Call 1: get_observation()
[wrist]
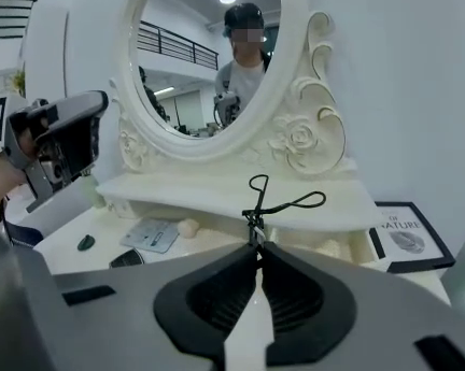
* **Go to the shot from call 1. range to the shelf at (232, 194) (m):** 0.324
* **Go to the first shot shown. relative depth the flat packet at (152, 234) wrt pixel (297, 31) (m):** 0.199
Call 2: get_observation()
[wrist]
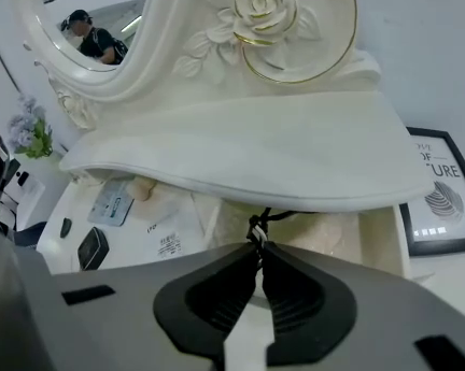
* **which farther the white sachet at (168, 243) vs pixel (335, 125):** white sachet at (168, 243)
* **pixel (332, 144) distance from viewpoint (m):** 0.107
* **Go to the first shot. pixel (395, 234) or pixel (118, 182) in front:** pixel (395, 234)
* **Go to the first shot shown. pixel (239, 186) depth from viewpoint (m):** 0.346
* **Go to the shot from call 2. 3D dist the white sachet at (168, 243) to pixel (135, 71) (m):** 0.239
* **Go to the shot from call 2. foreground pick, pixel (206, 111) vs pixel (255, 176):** pixel (255, 176)
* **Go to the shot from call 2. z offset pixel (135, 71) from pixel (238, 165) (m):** 0.055
